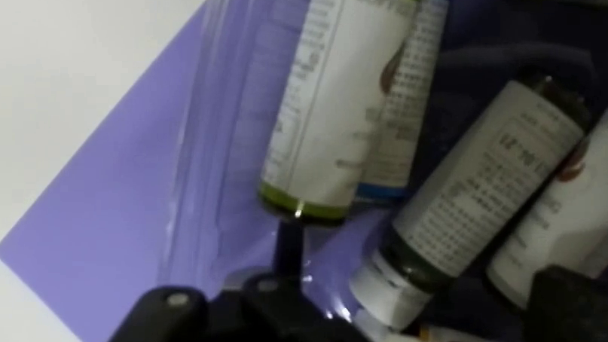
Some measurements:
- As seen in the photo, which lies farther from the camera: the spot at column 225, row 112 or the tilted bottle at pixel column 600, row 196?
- I think the spot at column 225, row 112.
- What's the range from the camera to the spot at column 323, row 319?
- 10.2 centimetres, roughly.
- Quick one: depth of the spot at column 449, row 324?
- About 16.2 centimetres from the camera.
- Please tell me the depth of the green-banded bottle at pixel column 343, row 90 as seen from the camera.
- I'd say 13.1 centimetres.
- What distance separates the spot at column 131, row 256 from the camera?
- 19.2 centimetres or so.
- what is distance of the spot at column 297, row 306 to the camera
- Looks like 11.2 centimetres.
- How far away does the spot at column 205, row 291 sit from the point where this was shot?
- The spot at column 205, row 291 sits about 18.7 centimetres away.
